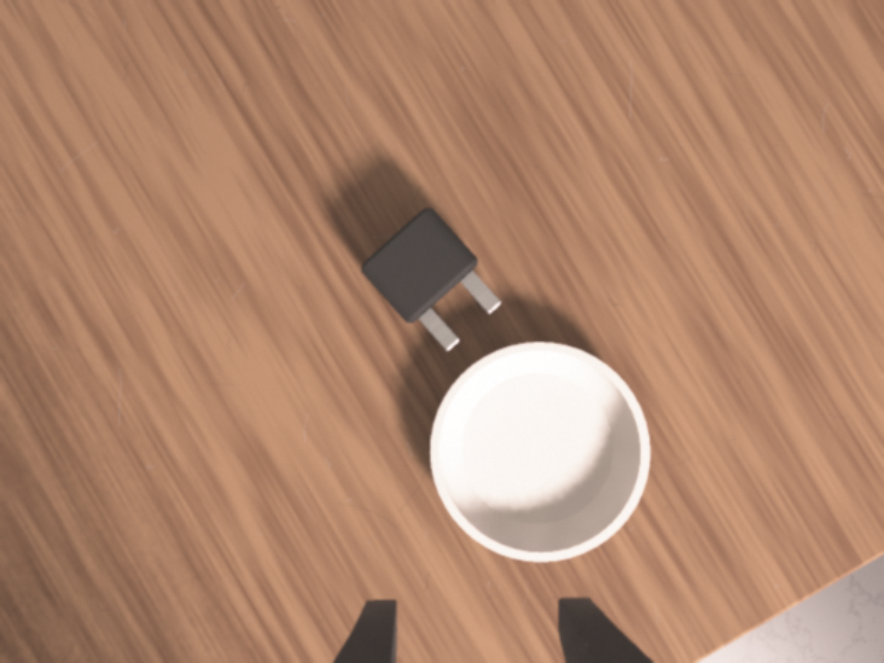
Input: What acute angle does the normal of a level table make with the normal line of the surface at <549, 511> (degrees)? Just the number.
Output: 0
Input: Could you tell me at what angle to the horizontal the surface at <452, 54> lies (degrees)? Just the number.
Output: 0
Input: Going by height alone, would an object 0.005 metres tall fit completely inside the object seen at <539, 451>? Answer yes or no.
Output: yes
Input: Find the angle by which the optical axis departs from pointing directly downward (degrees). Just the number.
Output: 2
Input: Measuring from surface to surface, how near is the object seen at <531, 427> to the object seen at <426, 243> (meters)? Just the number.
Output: 0.011
